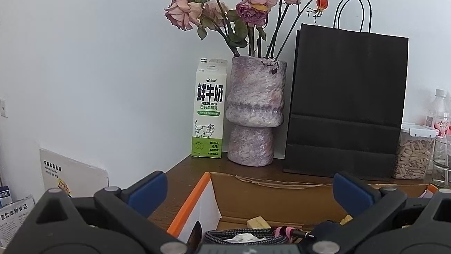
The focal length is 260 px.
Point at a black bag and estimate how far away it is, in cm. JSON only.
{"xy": [350, 78], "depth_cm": 52.8}
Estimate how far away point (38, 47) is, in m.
0.79
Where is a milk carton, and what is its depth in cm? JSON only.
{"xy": [209, 84], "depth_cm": 58.7}
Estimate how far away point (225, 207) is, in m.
0.33
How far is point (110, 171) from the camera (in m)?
0.78
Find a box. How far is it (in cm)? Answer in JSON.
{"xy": [222, 201], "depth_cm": 33.0}
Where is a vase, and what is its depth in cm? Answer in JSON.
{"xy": [257, 81], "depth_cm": 54.3}
